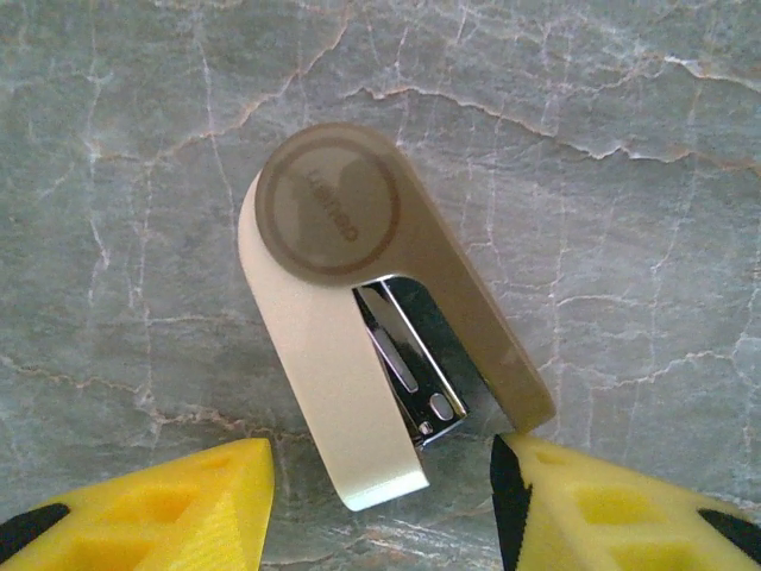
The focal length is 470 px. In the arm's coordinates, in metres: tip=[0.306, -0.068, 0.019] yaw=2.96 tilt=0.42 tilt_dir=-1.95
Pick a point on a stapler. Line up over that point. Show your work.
Stapler: pixel (339, 220)
Spot straight below the gripper: (380, 459)
Error right in the picture ≈ -0.007 m
Error up in the picture ≈ 0.047 m
Picture right, in the arm's axes = (cos(yaw), sin(yaw)) = (cos(2.96), sin(2.96)) = (-0.984, 0.181)
Picture up, in the arm's axes = (-sin(yaw), cos(yaw)) = (-0.181, -0.984)
Move = error right × picture right + error up × picture up = -0.007 × (-0.984, 0.181) + 0.047 × (-0.181, -0.984) = (-0.002, -0.048) m
Goal = tip + move = (0.306, -0.068) + (-0.002, -0.048) = (0.304, -0.116) m
Length of the move = √((-0.002)² + (-0.048)²) = 0.048 m
Lined up before the move (within 0.02 m)? 0.048 ≥ 0.02, so no
